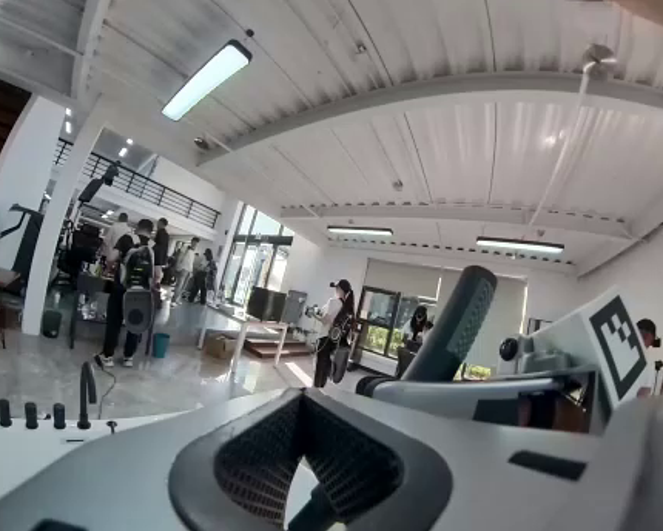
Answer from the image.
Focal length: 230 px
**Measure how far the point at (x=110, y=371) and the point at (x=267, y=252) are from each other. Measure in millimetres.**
About 4260 millimetres apart.

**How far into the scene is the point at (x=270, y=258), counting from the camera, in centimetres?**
Somewhere near 548.4 centimetres.

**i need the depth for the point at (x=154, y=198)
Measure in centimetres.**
The point at (x=154, y=198) sits about 567.5 centimetres away.

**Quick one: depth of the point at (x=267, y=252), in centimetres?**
It's 554.5 centimetres away.

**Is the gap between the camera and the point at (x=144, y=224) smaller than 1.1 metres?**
No.

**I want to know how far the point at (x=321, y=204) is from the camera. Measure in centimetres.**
401.8 centimetres, roughly.

